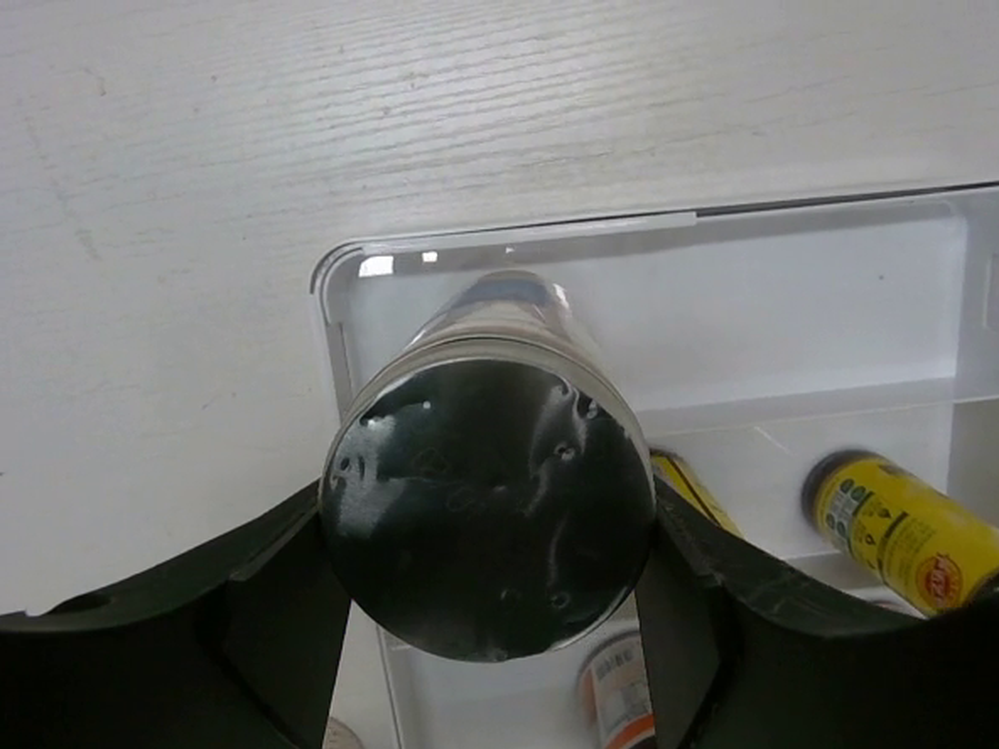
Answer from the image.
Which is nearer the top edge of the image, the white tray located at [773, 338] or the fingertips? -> The white tray located at [773, 338] is nearer the top of the image than the fingertips.
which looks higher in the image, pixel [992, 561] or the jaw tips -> The jaw tips are higher in the image.
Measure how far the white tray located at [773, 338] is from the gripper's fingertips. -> The distance from the fingertips to the white tray located at [773, 338] is 18.1 cm.
